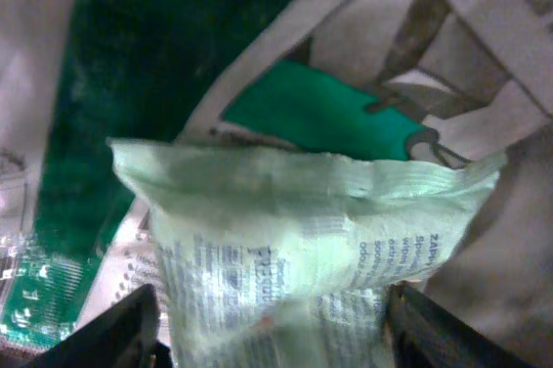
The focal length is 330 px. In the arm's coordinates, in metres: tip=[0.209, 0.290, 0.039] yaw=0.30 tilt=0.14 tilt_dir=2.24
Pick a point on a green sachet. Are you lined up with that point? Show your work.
Green sachet: at (291, 230)
Spot straight below the gripper: (272, 302)
Error right in the picture ≈ 0.005 m
Error up in the picture ≈ 0.025 m
Picture right, in the arm's axes = (cos(yaw), sin(yaw)) = (cos(0.30), sin(0.30)) = (0.955, 0.296)
Picture up, in the arm's axes = (-sin(yaw), cos(yaw)) = (-0.296, 0.955)
Move = error right × picture right + error up × picture up = 0.005 × (0.955, 0.296) + 0.025 × (-0.296, 0.955) = (-0.003, 0.025) m
New position = tip + move = (0.209, 0.290) + (-0.003, 0.025) = (0.206, 0.315) m
Distance to move = √((-0.003)² + 0.025²) = 0.025 m
Lined up (within 0.02 m)? 0.025 ≥ 0.02, so no
